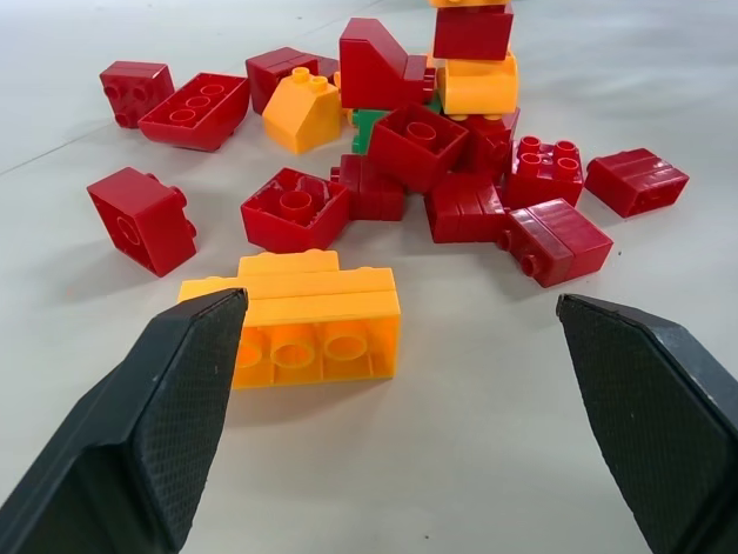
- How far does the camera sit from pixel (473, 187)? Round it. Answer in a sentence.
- Pixel (473, 187) sits about 8 in away.
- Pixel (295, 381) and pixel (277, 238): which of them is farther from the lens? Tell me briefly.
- Farther: pixel (277, 238)
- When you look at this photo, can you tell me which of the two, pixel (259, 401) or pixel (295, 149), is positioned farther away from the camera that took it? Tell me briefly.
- Pixel (295, 149), I'd say.
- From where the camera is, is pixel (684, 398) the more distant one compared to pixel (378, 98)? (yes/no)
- no
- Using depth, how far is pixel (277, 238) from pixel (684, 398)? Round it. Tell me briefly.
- Straight line: 5 in.
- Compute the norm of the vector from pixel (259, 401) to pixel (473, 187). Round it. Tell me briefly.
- Just about 5 in.
